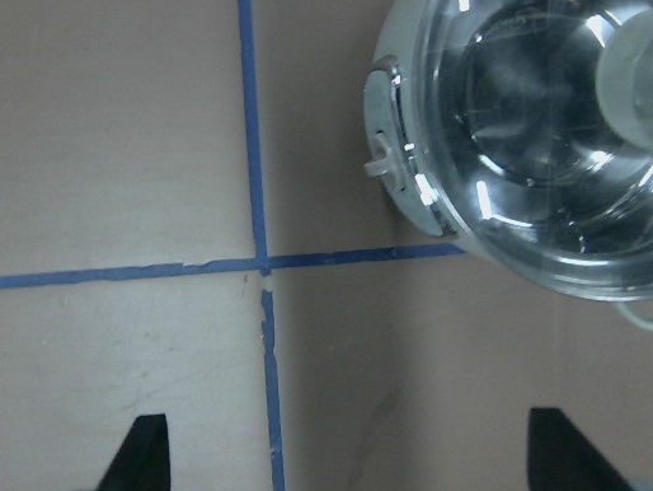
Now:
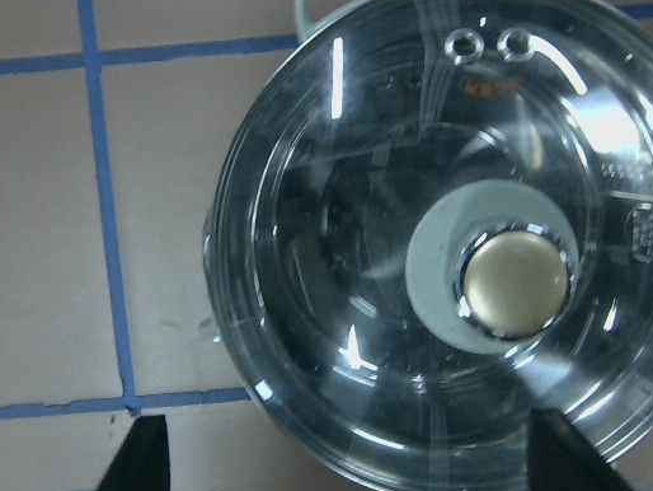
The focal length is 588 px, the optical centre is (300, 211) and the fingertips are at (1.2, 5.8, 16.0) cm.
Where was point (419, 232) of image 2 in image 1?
[608, 50]
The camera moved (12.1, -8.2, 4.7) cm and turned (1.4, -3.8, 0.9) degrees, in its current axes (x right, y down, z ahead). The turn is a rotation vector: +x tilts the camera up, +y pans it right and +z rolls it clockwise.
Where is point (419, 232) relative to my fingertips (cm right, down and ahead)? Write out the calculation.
In image 1: (608, 50)
Lens distortion: small
With the camera's turn undone = (608, 50) rotated by (-1.4, 3.8, -0.9) degrees = (655, 54)
Disparity in x = 655 - 419 = 236 px
Pixels from centre = 655 - 300 = 355 px
Depth = (focal length * move right - pixels from centre * move ahead) / disparity = (588 * 12.1 - 355 * 4.7) / 236 = (7114.8 - 1668.5) / 236 = 5446.3 / 236 = 23.1 cm
Right of the camera = (x - centre x) * depth / focal length = (419 - 300) * 23.1 / 588 = 4.7 cm
Down from the camera = (y - centre y) * depth / focal length = (232 - 211) * 23.1 / 588 = 0.8 cm
From the fingertips = (right, down, depth) - fingertips = (4.7, 0.8, 23.1) - (1.2, 5.8, 16.0) = (3.5, -5.0, 7.1) cm
Between the fingers? no
